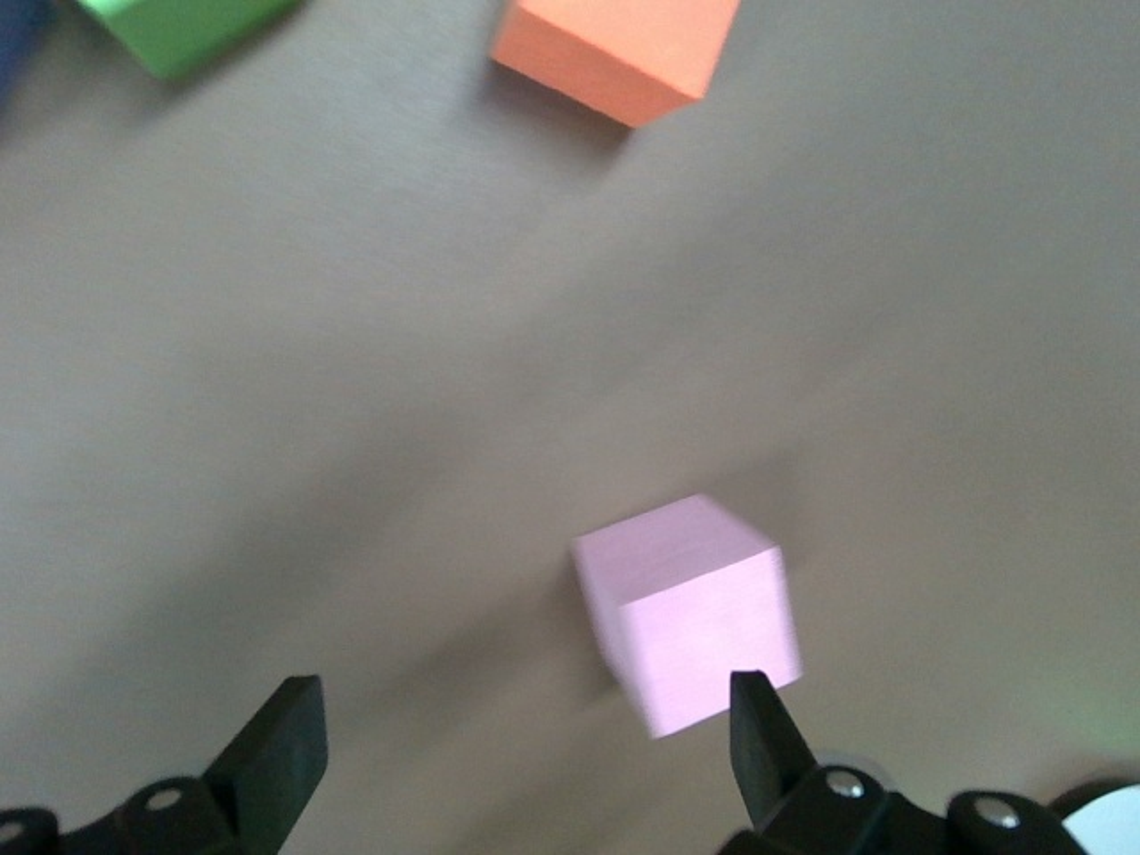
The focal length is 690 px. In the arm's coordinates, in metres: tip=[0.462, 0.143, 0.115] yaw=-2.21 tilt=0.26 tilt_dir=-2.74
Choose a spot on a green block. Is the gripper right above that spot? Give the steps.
Green block: pixel (171, 36)
Going straight down, the gripper lands at: (476, 507)
Gap right in the image ≈ -0.082 m
Gap up in the image ≈ 0.160 m
Image right, in the arm's axes = (cos(yaw), sin(yaw)) = (cos(-2.21), sin(-2.21)) = (-0.597, -0.803)
Image up, in the arm's axes = (-sin(yaw), cos(yaw)) = (0.803, -0.597)
Move = gap right × image right + gap up × image up = -0.082 × (-0.597, -0.803) + 0.160 × (0.803, -0.597) = (0.177, -0.030) m
Target = tip + move = (0.462, 0.143) + (0.177, -0.030) = (0.639, 0.113) m
Length of the move = √(0.177² + (-0.030)²) = 0.180 m
Lined up (within 0.02 m)? 0.180 ≥ 0.02, so no
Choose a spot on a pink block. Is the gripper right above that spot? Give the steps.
Pink block: pixel (683, 583)
Going straight down, the gripper lands at: (476, 507)
Gap right in the image ≈ 0.066 m
Gap up in the image ≈ -0.013 m
Image right, in the arm's axes = (cos(yaw), sin(yaw)) = (cos(-2.21), sin(-2.21)) = (-0.597, -0.803)
Image up, in the arm's axes = (-sin(yaw), cos(yaw)) = (0.803, -0.597)
Move = gap right × image right + gap up × image up = 0.066 × (-0.597, -0.803) + (-0.013) × (0.803, -0.597) = (-0.050, -0.045) m
Target = tip + move = (0.462, 0.143) + (-0.050, -0.045) = (0.412, 0.098) m
Length of the move = √((-0.050)² + (-0.045)²) = 0.067 m
Lined up (within 0.02 m)? 0.067 ≥ 0.02, so no
